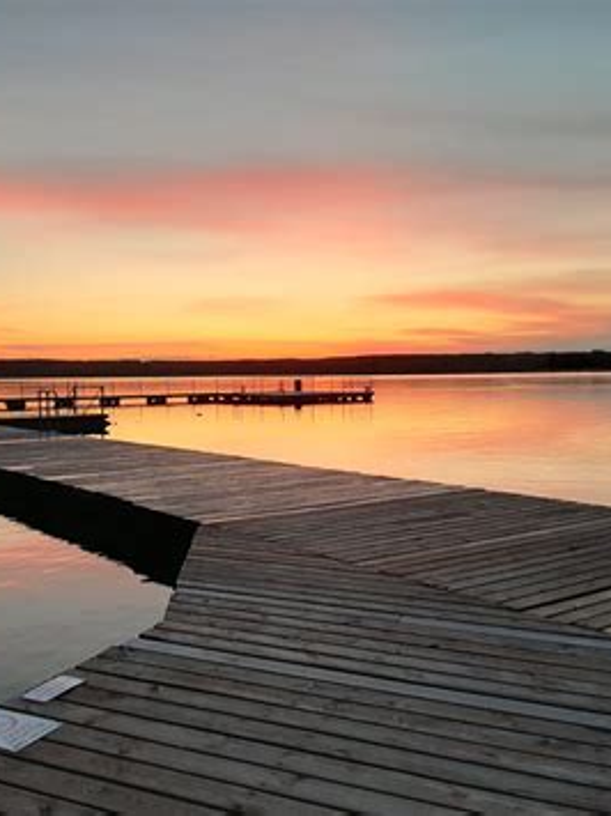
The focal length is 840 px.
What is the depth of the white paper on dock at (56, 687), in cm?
414.1
